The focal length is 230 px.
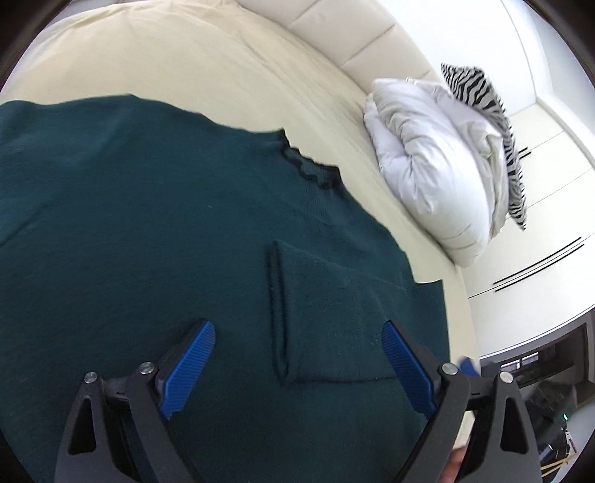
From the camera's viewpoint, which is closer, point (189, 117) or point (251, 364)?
point (251, 364)

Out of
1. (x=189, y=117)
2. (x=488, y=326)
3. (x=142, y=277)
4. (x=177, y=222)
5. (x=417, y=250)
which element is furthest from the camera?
(x=488, y=326)

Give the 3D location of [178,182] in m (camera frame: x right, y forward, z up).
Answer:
(-0.076, 0.124, 0.047)

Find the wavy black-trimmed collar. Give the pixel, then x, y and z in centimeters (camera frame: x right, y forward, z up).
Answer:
(308,167), at (1.1, 22.8, 9.5)

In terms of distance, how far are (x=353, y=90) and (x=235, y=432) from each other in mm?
1332

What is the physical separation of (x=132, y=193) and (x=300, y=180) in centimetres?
15.6

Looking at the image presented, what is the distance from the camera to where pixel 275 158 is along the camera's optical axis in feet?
0.663

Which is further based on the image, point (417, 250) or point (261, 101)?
point (417, 250)

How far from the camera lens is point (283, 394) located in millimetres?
120

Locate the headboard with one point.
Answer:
(353, 33)

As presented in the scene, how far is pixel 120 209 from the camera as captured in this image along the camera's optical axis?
0.092 m

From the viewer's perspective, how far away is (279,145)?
0.684ft

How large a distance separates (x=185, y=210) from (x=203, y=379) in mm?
95

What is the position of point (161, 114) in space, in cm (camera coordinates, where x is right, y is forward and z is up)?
(-10.5, 12.5, 11.0)

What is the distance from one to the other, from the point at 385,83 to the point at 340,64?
2.908 ft

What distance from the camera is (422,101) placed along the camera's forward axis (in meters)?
0.440

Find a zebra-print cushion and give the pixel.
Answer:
[483,111]

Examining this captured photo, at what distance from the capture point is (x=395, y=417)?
18.2 centimetres

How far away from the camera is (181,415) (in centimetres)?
7.9

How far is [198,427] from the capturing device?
8.2 centimetres
